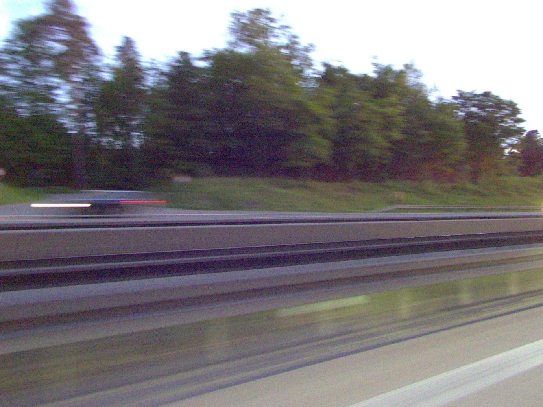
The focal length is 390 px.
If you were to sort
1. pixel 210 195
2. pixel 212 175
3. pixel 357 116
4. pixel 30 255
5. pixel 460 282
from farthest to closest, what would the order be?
pixel 357 116 > pixel 212 175 > pixel 210 195 > pixel 460 282 > pixel 30 255

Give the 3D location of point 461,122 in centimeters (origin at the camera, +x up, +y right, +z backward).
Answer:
(1089, 2656, -5549)

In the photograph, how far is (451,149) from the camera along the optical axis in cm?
5295

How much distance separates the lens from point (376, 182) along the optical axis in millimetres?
56842

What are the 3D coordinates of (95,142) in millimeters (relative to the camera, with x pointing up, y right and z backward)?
(11582, -34732, -74550)

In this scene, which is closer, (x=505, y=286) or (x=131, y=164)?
(x=505, y=286)

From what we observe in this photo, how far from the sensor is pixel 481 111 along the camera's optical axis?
57959 millimetres

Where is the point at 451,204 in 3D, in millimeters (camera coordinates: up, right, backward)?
(-111, 20407, -45008)

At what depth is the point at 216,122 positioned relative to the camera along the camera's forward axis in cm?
3891

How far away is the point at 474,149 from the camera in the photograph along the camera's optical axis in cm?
6097

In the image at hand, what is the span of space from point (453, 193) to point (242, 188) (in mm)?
32811

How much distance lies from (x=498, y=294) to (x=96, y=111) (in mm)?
77752

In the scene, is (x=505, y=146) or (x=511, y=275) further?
(x=505, y=146)

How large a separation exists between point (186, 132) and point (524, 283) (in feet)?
114

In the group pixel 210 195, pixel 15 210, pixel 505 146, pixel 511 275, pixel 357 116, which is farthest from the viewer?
pixel 505 146

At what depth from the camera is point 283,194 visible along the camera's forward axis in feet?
121

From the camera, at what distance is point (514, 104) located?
2305 inches

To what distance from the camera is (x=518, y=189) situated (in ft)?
210

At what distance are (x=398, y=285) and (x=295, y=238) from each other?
134cm

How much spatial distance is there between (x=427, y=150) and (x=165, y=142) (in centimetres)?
3539

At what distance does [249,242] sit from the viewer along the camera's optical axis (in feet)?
11.7

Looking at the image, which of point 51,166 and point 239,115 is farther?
point 51,166

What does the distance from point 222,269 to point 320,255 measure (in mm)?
1785
